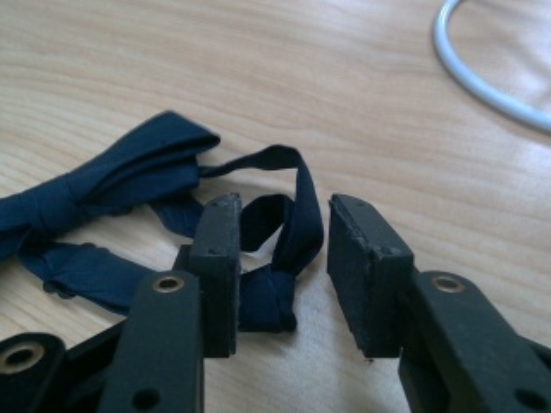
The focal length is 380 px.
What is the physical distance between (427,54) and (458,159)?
64 millimetres

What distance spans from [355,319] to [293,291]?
0.023 m

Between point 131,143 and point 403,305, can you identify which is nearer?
point 403,305

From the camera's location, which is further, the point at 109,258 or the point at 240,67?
the point at 240,67

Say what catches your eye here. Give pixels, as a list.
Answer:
- bow tie [54, 214]

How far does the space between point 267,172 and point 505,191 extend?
0.081 meters

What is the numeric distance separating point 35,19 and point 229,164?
0.660 feet

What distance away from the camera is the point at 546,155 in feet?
0.441

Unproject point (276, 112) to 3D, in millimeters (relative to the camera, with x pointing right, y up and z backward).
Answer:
(0, 40, -160)

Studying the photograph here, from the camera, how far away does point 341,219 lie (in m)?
0.089

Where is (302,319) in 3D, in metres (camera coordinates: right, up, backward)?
(0.008, -0.033, -0.109)

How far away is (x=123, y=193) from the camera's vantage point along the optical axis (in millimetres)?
122

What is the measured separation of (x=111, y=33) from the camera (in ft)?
0.701

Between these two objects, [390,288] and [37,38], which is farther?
[37,38]

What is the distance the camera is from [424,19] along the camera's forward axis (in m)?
0.189

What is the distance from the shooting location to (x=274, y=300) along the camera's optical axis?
89mm

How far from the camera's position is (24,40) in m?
0.220

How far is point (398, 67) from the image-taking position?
0.555 feet
